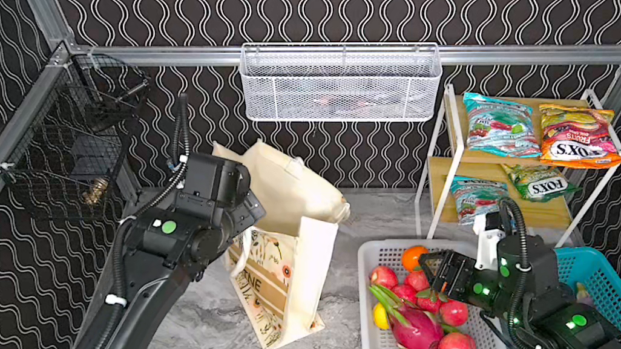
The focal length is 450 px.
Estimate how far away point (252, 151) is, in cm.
92.6
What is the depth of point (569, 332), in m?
0.52
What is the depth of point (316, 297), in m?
0.89
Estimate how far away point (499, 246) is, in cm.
58.2
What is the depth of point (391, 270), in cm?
100.8
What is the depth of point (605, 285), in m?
0.95
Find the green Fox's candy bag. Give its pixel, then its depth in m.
(535, 184), 0.978 m
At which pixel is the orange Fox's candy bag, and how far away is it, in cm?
(572, 136), 80.1 cm
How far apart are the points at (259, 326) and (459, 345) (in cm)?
41.1
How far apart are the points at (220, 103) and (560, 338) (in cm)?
87.7
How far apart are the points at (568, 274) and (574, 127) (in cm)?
35.6
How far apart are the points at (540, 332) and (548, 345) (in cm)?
1.9
